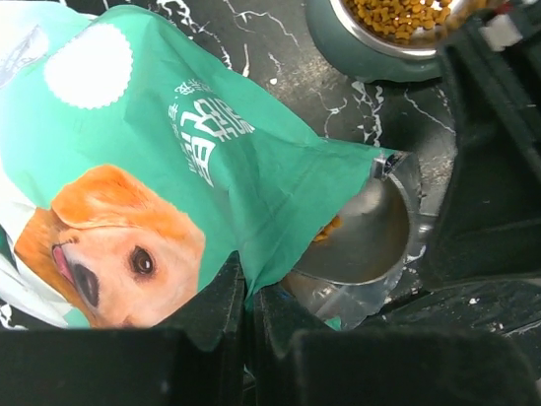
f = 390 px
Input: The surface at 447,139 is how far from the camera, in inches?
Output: 12.8 in.
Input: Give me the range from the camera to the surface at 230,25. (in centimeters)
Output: 33.0 cm.
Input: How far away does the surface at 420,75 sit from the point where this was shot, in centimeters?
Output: 29.3 cm.
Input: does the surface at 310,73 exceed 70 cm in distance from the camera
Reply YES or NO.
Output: NO.
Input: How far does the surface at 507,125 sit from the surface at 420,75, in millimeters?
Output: 173 mm.
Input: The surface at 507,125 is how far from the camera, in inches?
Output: 5.4 in.
